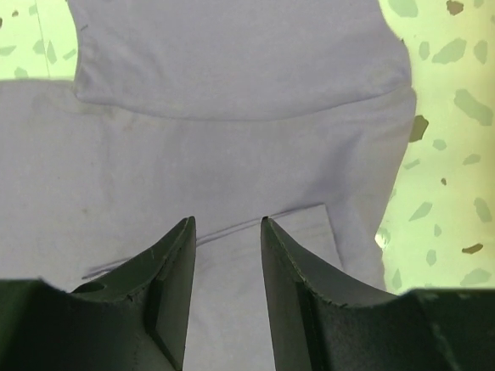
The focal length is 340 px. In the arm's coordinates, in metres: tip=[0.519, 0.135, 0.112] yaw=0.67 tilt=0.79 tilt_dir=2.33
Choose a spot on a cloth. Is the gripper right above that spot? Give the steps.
Cloth: at (232, 101)
Going straight down, the gripper lands at: (240, 199)
Error right in the picture ≈ -0.005 m
Error up in the picture ≈ 0.069 m
Picture right, in the arm's axes = (cos(yaw), sin(yaw)) = (cos(0.67), sin(0.67)) = (0.784, 0.621)
Picture up, in the arm's axes = (-sin(yaw), cos(yaw)) = (-0.621, 0.784)
Move = error right × picture right + error up × picture up = -0.005 × (0.784, 0.621) + 0.069 × (-0.621, 0.784) = (-0.047, 0.051) m
Target = tip + move = (0.519, 0.135) + (-0.047, 0.051) = (0.472, 0.186) m
Distance to move = √((-0.047)² + 0.051²) = 0.069 m
Lined up (within 0.02 m)? 0.069 ≥ 0.02, so no
